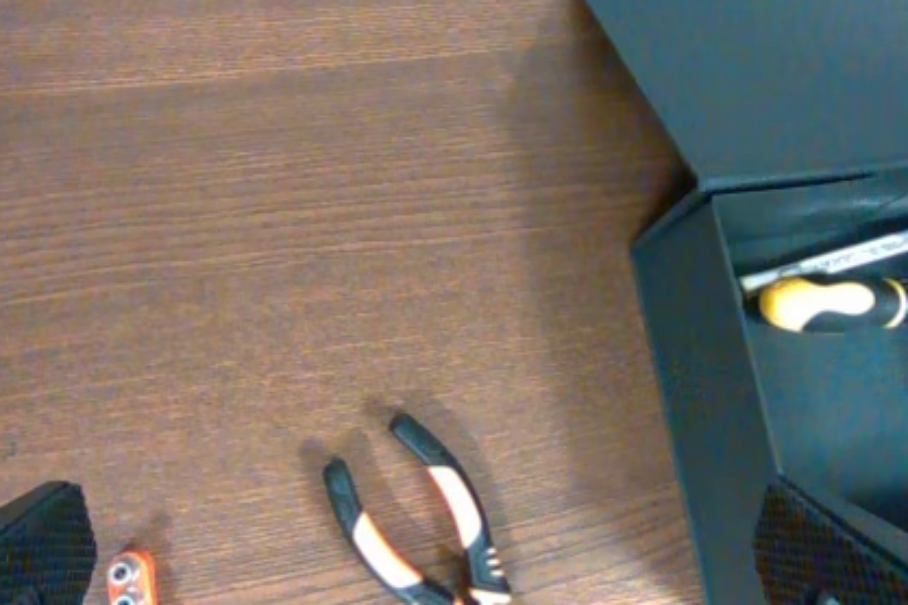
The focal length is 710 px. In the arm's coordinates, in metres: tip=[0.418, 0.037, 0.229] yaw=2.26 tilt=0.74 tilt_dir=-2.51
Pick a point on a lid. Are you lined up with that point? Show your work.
Lid: pixel (821, 70)
Going straight down, the gripper lands at: (394, 482)
Gap right in the image ~ 0.201 m
Gap up in the image ~ 0.194 m
Image right, in the arm's axes = (cos(yaw), sin(yaw)) = (cos(2.26), sin(2.26)) = (-0.636, 0.772)
Image up, in the arm's axes = (-sin(yaw), cos(yaw)) = (-0.772, -0.636)
Move = gap right * image right + gap up * image up = 0.201 * (-0.636, 0.772) + 0.194 * (-0.772, -0.636) = (-0.278, 0.032) m
New position = tip + move = (0.418, 0.037) + (-0.278, 0.032) = (0.140, 0.069) m
Length of the move = sqrt((-0.278)**2 + 0.032**2) = 0.280 m
Lined up (within 0.02 m)? 0.280 >= 0.02, so no
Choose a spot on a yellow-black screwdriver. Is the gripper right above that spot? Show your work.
Yellow-black screwdriver: pixel (811, 305)
Going straight down, the gripper lands at: (394, 482)
Gap right in the image ~ 0.193 m
Gap up in the image ~ 0.082 m
Image right, in the arm's axes = (cos(yaw), sin(yaw)) = (cos(2.26), sin(2.26)) = (-0.636, 0.772)
Image up, in the arm's axes = (-sin(yaw), cos(yaw)) = (-0.772, -0.636)
Move = gap right * image right + gap up * image up = 0.193 * (-0.636, 0.772) + 0.082 * (-0.772, -0.636) = (-0.186, 0.097) m
New position = tip + move = (0.418, 0.037) + (-0.186, 0.097) = (0.232, 0.134) m
Length of the move = sqrt((-0.186)**2 + 0.097**2) = 0.210 m
Lined up (within 0.02 m)? 0.210 >= 0.02, so no
